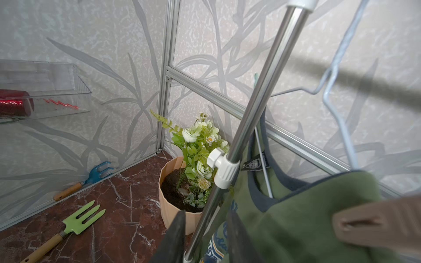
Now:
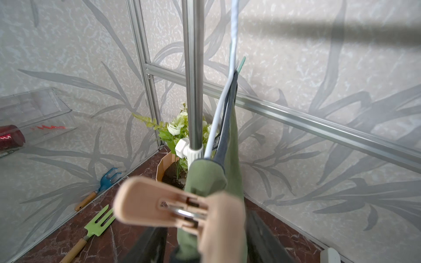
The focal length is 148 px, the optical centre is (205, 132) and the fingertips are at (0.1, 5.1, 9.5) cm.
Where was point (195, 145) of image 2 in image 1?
[233, 159]
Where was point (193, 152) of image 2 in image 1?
[230, 165]
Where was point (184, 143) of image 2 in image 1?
[218, 153]
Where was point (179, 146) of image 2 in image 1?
[213, 156]
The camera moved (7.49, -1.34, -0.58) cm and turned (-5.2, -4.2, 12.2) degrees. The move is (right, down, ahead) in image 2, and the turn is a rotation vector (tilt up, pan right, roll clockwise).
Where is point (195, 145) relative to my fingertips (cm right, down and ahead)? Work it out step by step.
Match in image 1: (233, 159)
Lens distortion: small
Without the rotation = (233, 159) rotated by (5.2, 4.2, -12.2) degrees = (248, 138)
Shift in x = 248 − 195 = 53 px
Pixels from centre = 248 − 205 = 43 px
Depth = (focal length × move right − pixels from centre × move ahead) ÷ shift = (148 × 7.49 − 43 × (-0.58)) ÷ 53 = (1108.52 − (-24.94)) ÷ 53 = 1133.46 ÷ 53 = 21.4 cm
Right of the camera = (x − centre x) × depth ÷ focal length = (195 − 205) × 21.4 ÷ 148 = -1.4 cm
Down from the camera = (y − centre y) × depth ÷ focal length = (145 − 132) × 21.4 ÷ 148 = 1.9 cm
From the fingertips = (right, down, depth) − fingertips = (-1.4, 1.9, 21.4) − (0.1, 5.1, 9.5) = (-1.5, -3.2, 11.9) cm
Between the fingers? no
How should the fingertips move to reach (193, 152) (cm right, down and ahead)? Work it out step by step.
Match in image 1: (230, 165)
Lens distortion: small
Without the rotation = (230, 165) rotated by (5.2, 4.2, -12.2) degrees = (246, 145)
Shift in x = 246 − 193 = 53 px
Pixels from centre = 246 − 205 = 41 px
Depth = (focal length × move right − pixels from centre × move ahead) ÷ shift = (148 × 7.49 − 41 × (-0.58)) ÷ 53 = (1108.52 − (-23.78)) ÷ 53 = 1132.3 ÷ 53 = 21.4 cm
Right of the camera ≈ -1.8 cm
Down from the camera ≈ 2.7 cm
From the fingertips = (right, down, depth) − fingertips = (-1.8, 2.7, 21.4) − (0.1, 5.1, 9.5) = (-1.9, -2.4, 11.9) cm
Between the fingers? no
